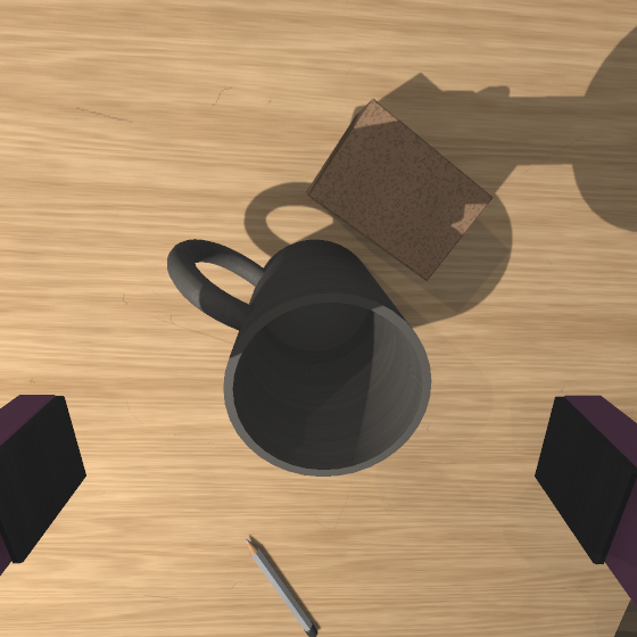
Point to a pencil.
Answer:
[281,589]

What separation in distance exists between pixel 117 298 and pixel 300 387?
117mm

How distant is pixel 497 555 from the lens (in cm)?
30.6

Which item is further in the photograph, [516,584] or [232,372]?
[516,584]

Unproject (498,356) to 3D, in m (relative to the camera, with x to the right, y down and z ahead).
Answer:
(0.112, 0.024, 0.248)

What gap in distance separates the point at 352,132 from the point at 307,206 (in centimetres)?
6.0

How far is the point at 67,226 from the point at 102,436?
13.0cm

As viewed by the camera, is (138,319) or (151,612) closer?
(138,319)

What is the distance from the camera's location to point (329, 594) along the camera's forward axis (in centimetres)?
31.1

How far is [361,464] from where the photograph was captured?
141mm

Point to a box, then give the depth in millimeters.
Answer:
(397, 190), 163 millimeters

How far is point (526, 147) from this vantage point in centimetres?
20.7

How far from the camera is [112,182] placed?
0.663 feet

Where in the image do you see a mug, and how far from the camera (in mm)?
(312, 357), 227 mm

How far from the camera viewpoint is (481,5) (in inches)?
7.28

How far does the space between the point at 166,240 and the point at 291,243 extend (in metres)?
0.07

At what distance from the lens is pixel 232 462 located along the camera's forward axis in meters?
0.26

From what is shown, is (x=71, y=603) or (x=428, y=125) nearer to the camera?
(x=428, y=125)

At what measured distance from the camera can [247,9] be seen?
181 mm

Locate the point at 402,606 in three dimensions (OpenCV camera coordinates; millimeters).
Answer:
(67, 232, 320)
